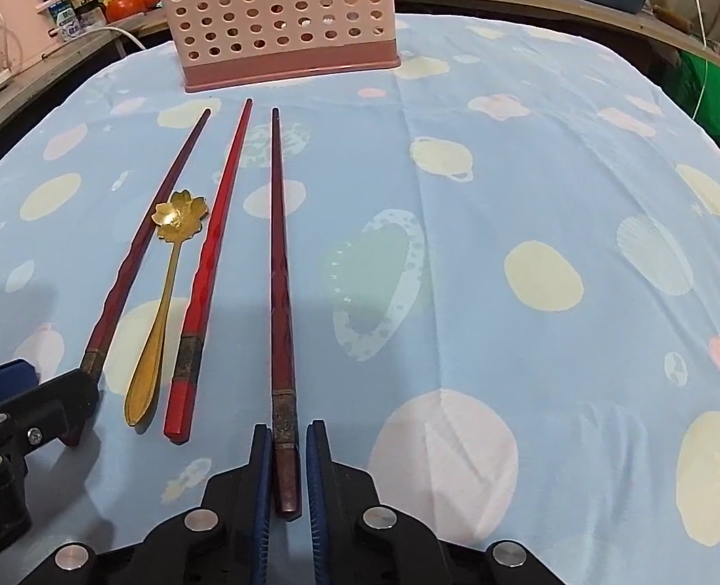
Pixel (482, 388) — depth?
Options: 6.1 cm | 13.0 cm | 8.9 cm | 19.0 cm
13.0 cm
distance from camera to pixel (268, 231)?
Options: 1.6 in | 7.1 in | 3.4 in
7.1 in
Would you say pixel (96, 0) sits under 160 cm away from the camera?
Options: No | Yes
Yes
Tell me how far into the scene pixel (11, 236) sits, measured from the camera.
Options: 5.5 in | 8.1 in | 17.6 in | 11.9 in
8.1 in
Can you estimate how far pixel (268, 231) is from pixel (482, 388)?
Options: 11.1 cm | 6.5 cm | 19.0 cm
11.1 cm
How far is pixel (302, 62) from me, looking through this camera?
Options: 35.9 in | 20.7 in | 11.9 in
11.9 in
